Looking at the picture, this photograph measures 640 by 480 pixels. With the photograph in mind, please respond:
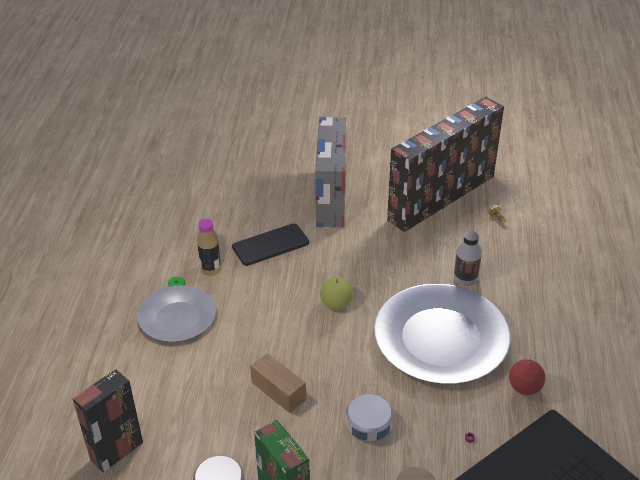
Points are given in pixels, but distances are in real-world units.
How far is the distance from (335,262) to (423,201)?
0.807 ft

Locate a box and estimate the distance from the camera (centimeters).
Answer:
(443, 163), 202.9 centimeters

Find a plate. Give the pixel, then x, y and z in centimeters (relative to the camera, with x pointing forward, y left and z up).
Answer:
(442, 333), at (182.9, -24.3, -18.6)

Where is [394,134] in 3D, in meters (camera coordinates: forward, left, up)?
(2.350, -0.190, 0.269)

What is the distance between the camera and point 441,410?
169.1cm

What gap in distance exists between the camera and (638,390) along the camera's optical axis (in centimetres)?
172.3

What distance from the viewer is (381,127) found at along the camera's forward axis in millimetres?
2374

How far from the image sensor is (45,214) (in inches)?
83.49

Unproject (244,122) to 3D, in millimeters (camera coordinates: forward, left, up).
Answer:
(2395, 196, 306)

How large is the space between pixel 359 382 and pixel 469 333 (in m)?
0.25

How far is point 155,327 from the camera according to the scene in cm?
184.2

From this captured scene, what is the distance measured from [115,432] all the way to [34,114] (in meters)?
1.16

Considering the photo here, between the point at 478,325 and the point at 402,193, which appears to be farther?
the point at 402,193

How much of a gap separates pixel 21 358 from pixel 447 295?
85.7cm

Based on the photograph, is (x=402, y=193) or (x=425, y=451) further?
(x=402, y=193)

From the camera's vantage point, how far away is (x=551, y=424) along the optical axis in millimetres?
1651

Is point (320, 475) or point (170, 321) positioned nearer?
point (320, 475)

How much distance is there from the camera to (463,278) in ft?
6.31

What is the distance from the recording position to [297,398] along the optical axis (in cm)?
168.4
